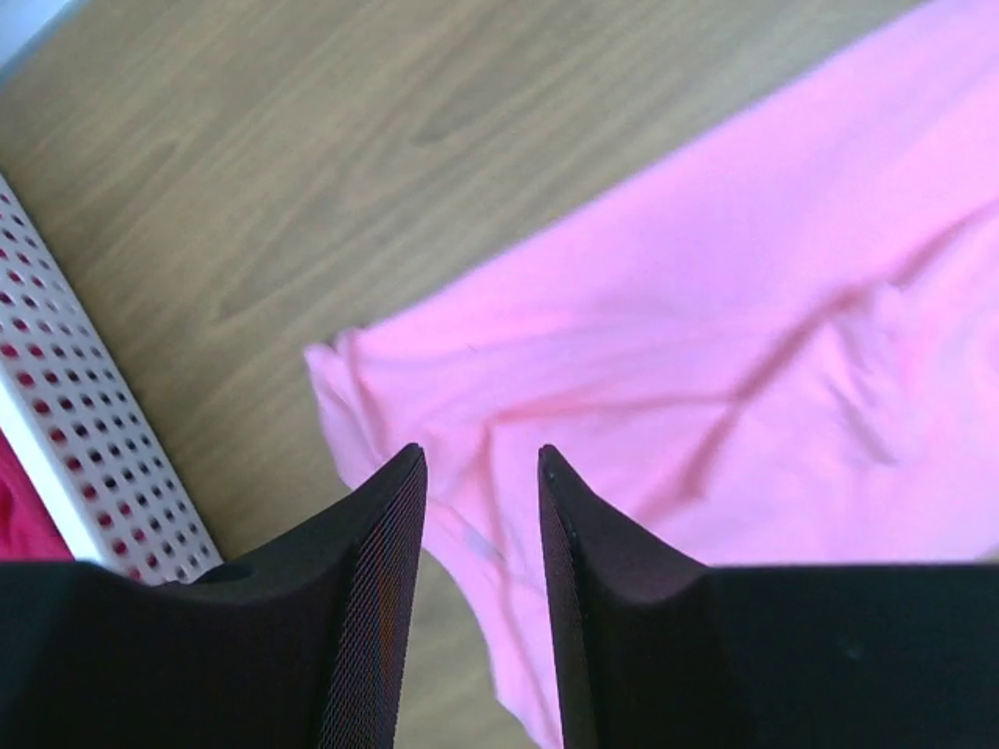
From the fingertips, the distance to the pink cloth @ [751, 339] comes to 150 mm.
